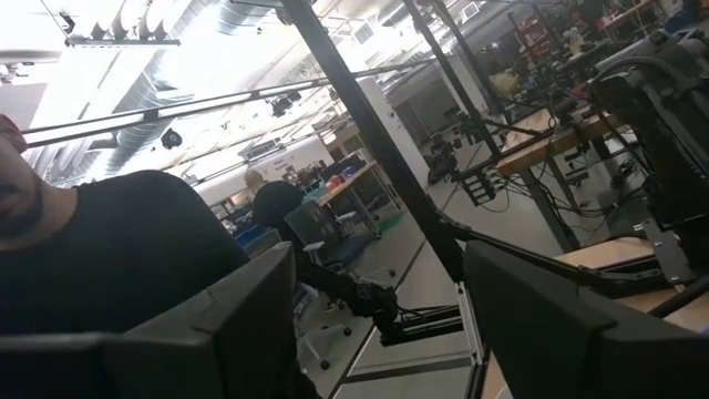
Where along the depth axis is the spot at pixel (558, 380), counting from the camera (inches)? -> About 2.7 in from the camera.
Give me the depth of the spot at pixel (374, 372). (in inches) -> Looks like 97.1 in.
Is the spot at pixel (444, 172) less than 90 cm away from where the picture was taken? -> No.
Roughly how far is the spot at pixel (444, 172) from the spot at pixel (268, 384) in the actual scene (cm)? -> roughly 193.8 cm
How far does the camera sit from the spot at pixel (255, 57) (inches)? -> The spot at pixel (255, 57) sits about 139.9 in away.
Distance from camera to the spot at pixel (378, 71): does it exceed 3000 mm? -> Yes.
